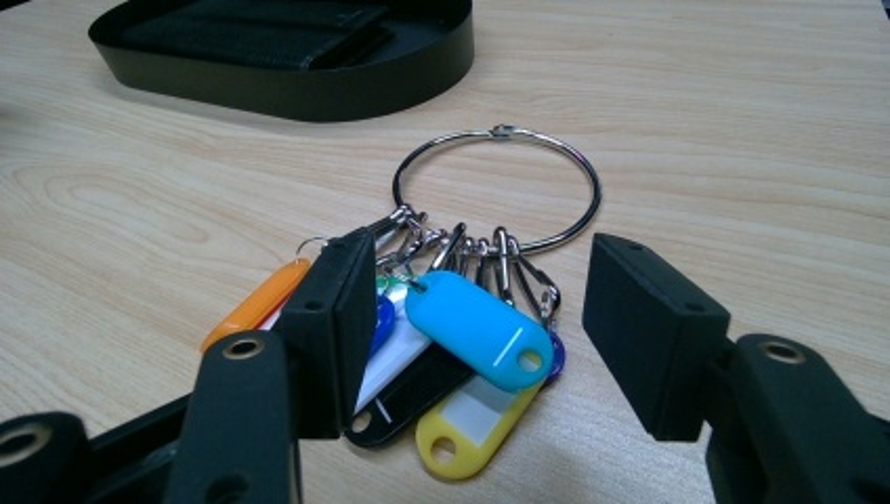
Which side of the black tray seen at (246,70) do I nudge, right or left, so it ends up farther from the middle of the image?
=> right
Would a gripper nudging the black tray seen at (246,70) straight to the image's closest side edge push it right or left?
=> left
